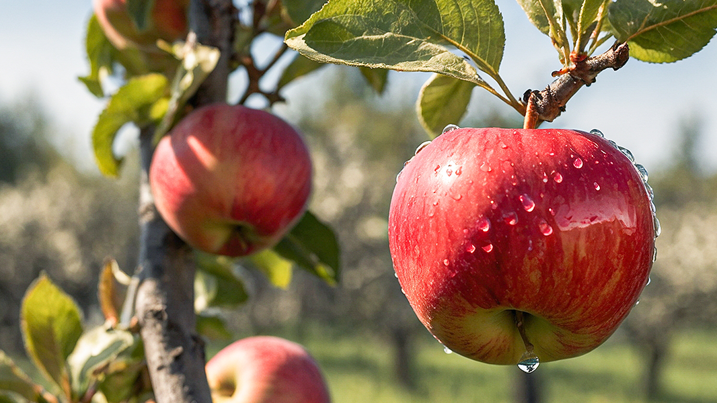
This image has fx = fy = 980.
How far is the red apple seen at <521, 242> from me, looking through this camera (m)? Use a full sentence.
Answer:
From the lens, the red apple seen at <521, 242> is about 0.252 m away.
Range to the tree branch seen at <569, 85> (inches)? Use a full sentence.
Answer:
Seen from the camera, the tree branch seen at <569, 85> lies at a depth of 11.1 in.
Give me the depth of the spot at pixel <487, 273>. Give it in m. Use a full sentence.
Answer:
Looking through the camera, the spot at pixel <487, 273> is about 0.255 m away.
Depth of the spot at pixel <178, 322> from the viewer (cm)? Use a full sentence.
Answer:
From where the picture was taken, the spot at pixel <178, 322> is about 39.9 cm away.
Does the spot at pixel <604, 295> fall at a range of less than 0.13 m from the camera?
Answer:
no
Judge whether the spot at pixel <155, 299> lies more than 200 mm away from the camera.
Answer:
yes
